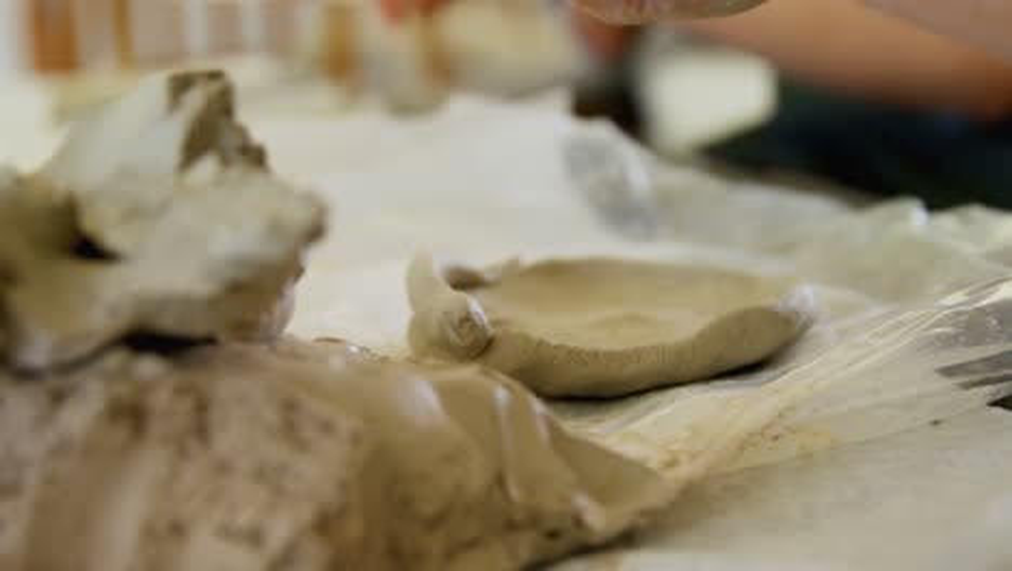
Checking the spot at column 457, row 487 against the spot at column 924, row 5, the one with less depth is the spot at column 457, row 487.
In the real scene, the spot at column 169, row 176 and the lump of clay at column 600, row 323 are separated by 8.0 in, point to point.
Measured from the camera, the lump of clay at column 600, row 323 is 25.2 in away.
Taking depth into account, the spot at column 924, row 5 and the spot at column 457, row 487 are 9.3 in apart.
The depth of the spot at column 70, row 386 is 18.0 in.
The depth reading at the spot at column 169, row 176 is 18.7 in.
